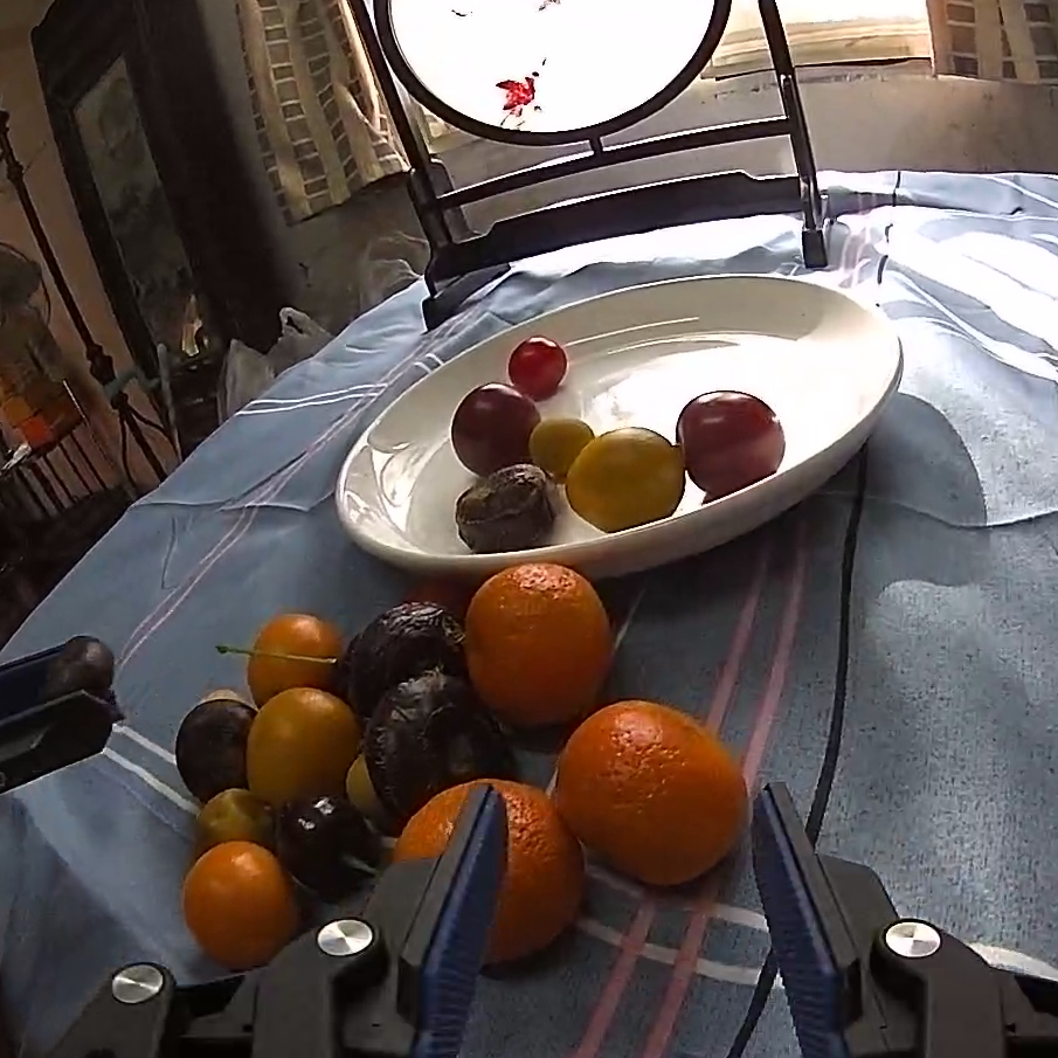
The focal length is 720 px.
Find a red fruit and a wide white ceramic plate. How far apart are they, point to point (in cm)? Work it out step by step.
Red fruit: at (727, 434), depth ≈ 24.0 cm
Wide white ceramic plate: at (799, 344), depth ≈ 33.5 cm
Gap in the image plane ≈ 9.0 cm
Depth gap = 33.5 − 24.0 = 9.5 cm
Straight-line distance = √(gap in the image plane² + depth gap²) = √(9.0² + 9.5²) = 13.1 cm
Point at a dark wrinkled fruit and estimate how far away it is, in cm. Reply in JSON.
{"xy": [506, 513], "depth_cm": 25.8}
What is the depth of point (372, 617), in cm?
27.6
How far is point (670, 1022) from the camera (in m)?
0.135
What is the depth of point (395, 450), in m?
0.346
